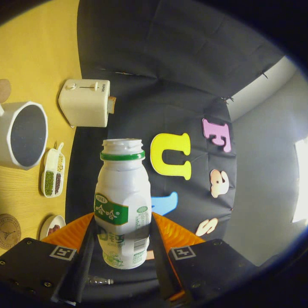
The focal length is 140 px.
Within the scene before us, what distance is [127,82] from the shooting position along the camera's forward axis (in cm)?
106.3

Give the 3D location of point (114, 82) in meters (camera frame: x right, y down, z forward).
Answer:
(-0.301, -0.708, 1.020)

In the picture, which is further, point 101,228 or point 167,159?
point 167,159

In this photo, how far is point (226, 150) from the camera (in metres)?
1.228

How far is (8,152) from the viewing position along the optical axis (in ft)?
0.268

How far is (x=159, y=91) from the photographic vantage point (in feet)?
3.776

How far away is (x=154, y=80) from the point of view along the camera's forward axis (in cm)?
116.0

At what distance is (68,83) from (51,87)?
4.47 inches

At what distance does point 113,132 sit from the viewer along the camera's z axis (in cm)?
88.0

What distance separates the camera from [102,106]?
19.03 inches

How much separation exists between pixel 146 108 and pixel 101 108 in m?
0.601

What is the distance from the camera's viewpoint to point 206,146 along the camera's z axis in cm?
113.7

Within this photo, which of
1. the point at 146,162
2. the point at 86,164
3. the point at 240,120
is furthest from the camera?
the point at 240,120

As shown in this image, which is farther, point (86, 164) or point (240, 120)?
point (240, 120)

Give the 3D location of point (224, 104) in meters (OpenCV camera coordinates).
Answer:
(0.907, -0.694, 1.481)

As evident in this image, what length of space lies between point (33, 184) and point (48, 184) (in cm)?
7.2

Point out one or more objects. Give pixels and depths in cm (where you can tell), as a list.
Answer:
- small white dish (52,225)
- round wooden coaster (6,232)
- white cup (6,133): 7.6 cm
- white plastic juice bottle (123,200): 9.4 cm
- cream toaster (84,102): 44.1 cm

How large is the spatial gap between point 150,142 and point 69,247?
90.5 centimetres
